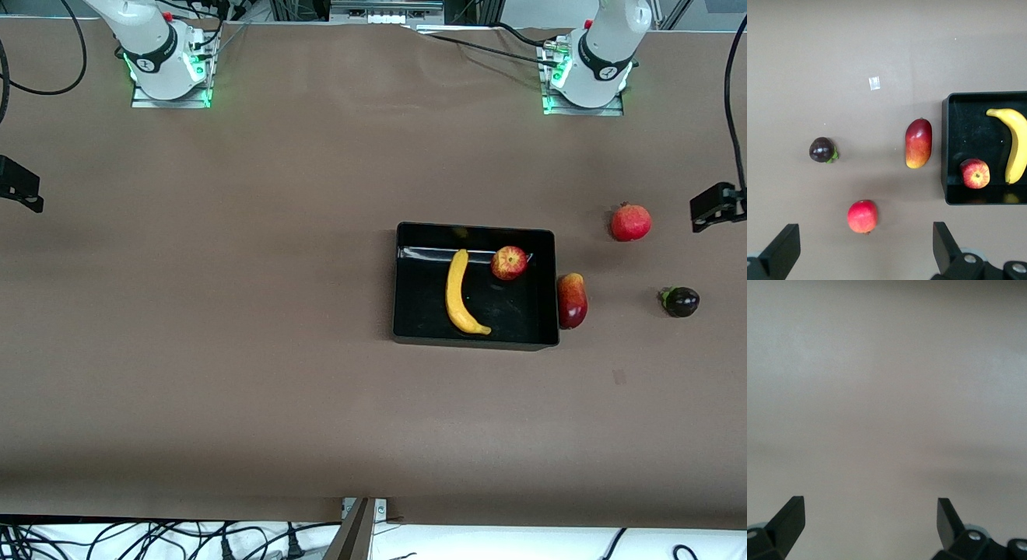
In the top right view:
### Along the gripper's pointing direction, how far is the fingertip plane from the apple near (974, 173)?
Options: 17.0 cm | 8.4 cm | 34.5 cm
34.5 cm

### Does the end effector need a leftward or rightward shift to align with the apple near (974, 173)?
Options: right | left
right

